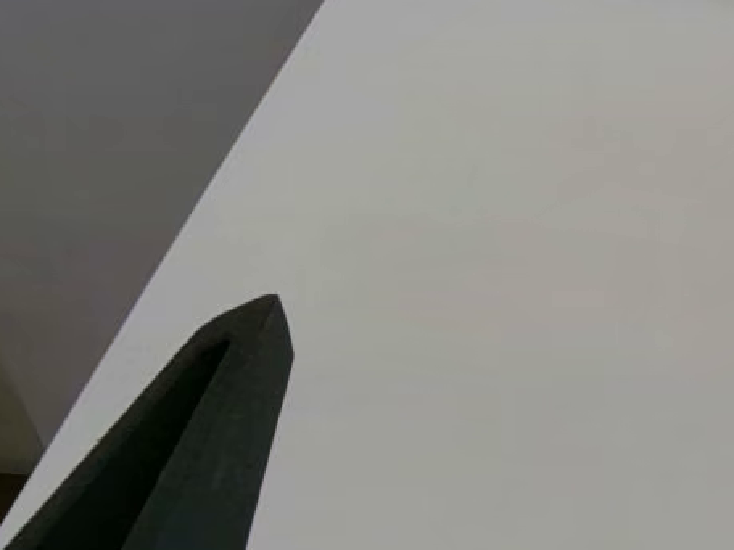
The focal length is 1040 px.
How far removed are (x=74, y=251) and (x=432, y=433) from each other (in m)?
0.657

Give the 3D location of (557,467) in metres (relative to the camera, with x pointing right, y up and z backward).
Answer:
(0.068, -0.069, -0.367)

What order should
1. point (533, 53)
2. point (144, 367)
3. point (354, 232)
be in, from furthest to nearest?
point (533, 53) > point (354, 232) > point (144, 367)

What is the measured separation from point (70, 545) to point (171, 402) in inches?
0.73

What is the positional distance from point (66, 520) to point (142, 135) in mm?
822

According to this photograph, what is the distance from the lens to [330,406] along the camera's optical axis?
403mm

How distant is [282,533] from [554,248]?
18.6 centimetres

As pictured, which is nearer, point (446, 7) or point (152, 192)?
point (446, 7)

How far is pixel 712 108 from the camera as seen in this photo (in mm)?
558

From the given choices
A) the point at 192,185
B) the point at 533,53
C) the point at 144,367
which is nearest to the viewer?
the point at 144,367

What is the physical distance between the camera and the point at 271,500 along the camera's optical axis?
36.9 centimetres

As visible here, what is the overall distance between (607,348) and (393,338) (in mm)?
87

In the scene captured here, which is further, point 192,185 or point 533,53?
point 192,185

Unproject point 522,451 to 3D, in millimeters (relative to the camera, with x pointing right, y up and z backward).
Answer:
(56, -64, -374)

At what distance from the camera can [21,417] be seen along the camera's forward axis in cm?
114.7

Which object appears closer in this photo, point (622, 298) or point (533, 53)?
point (622, 298)

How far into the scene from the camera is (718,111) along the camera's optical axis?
21.84 inches

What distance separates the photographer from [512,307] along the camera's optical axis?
438mm

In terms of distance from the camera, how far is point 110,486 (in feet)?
0.309

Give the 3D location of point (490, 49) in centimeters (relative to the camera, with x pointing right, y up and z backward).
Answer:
(7.4, 13.3, -62.5)

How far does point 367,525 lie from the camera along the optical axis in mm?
356

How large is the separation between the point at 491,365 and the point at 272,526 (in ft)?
0.349

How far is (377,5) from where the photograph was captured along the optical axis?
26.71 inches
